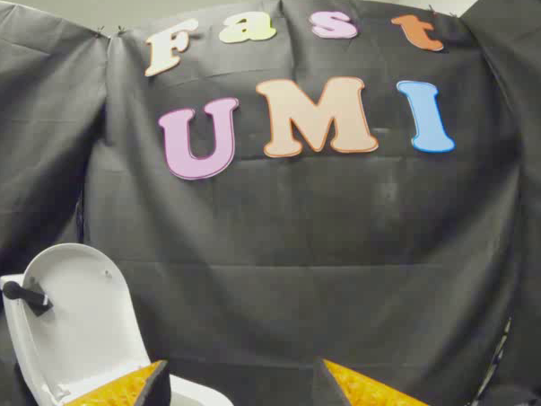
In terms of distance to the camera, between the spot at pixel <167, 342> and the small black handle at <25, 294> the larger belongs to the spot at pixel <167, 342>.
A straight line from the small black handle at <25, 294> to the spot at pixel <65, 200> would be 56.4 cm long.
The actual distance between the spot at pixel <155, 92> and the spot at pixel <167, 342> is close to 106.9 cm.
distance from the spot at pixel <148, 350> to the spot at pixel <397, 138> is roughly 118.3 cm
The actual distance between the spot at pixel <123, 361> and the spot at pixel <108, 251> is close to 48.1 cm.
